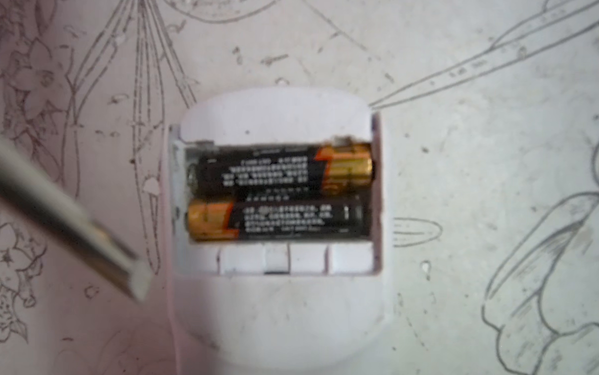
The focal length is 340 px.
Measured from the camera, the farther of the spot at [380, 44] and the white remote control at [280, 329] is the spot at [380, 44].
The spot at [345, 23] appears at a camera distance of 9.6 centimeters.
The range from the camera to the spot at [38, 6] is 10.1 centimeters.
The z-distance from the camera to the spot at [565, 311] is 9.2 centimeters.
Between the spot at [257, 196] and the spot at [79, 235], the greater distance from the camera belongs to the spot at [79, 235].
The spot at [594, 368] is at a depth of 9.2 centimeters.
The white remote control at [280, 329] lies at a distance from the spot at [79, 235] of about 7.1 centimeters.
